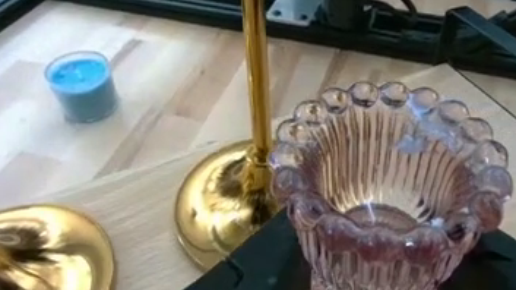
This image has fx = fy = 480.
the gold candlestick near (x=225, y=202) depth along approach from the fingertips (centimetres):
6
left or right from the fingertips to the gold candlestick near (x=225, y=202):
left
